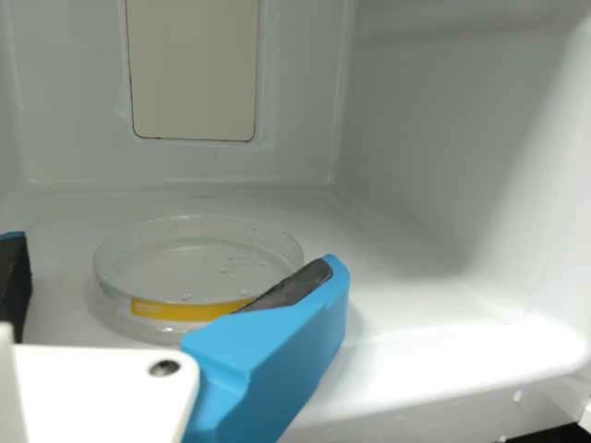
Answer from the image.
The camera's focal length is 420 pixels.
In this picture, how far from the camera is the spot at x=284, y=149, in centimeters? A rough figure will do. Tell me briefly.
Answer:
That's 35 centimeters.
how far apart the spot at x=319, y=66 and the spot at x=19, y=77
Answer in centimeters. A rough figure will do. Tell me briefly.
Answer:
Close to 22 centimeters.
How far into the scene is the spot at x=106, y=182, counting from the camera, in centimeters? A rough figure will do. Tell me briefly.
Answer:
That's 33 centimeters.
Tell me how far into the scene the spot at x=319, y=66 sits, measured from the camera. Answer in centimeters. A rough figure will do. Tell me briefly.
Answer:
Looks like 33 centimeters.
